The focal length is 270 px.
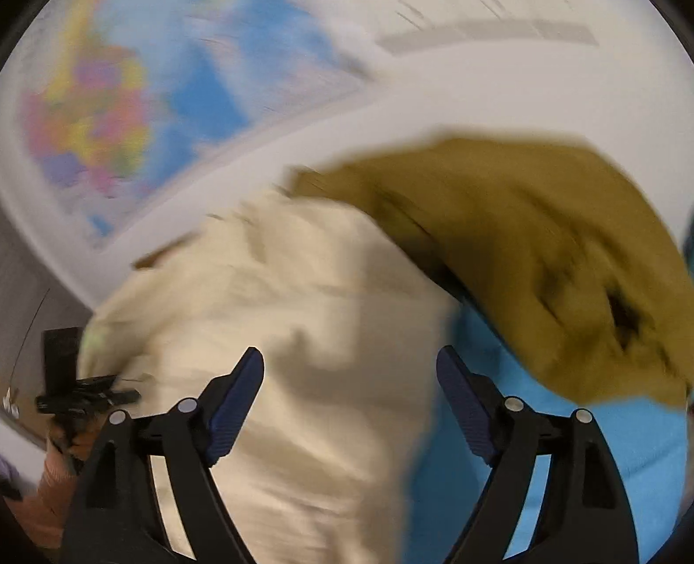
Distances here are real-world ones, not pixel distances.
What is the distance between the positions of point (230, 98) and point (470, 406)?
15.87 inches

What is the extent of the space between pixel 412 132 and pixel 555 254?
9.38 inches

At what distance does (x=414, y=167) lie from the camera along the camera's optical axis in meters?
0.216

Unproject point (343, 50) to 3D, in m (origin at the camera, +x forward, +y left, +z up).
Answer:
(0.221, 0.004, 0.259)

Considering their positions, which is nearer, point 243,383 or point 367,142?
point 243,383

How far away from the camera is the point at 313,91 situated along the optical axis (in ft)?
0.883

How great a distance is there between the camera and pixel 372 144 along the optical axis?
0.321 meters

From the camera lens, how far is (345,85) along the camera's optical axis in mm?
259

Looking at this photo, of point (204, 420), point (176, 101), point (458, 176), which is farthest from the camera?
point (176, 101)

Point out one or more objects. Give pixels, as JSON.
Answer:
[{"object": "olive garment", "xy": [543, 260]}, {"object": "world map", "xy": [125, 106]}]

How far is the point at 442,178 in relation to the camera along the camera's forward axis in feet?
0.641

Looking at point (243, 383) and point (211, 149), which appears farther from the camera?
point (211, 149)

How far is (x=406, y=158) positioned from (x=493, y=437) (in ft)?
0.747

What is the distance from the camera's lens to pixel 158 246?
1.842 ft

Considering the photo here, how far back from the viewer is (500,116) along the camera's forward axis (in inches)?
9.77

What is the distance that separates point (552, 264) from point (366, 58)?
27.9 centimetres

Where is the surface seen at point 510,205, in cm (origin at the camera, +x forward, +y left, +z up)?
(16.0, -11.4, 5.4)

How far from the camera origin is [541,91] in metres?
0.201
